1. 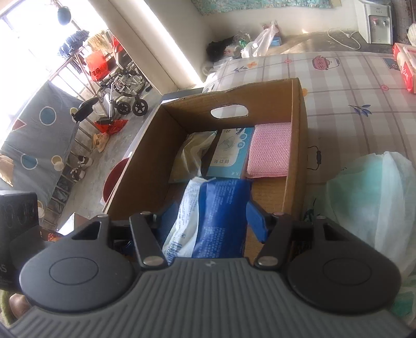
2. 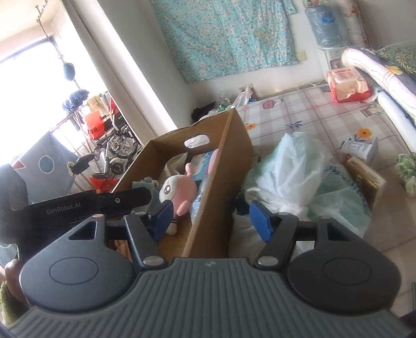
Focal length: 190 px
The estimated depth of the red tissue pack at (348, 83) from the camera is 40.6 cm.
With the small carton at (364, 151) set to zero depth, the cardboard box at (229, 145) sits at 13.2 cm.
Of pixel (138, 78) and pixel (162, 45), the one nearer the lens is pixel (138, 78).
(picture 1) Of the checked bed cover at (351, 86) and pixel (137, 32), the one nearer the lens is the checked bed cover at (351, 86).
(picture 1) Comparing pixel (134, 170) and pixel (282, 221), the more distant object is pixel (134, 170).
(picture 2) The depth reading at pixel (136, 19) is 146.7 cm.
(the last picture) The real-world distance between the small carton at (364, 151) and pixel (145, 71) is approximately 171.8 cm.
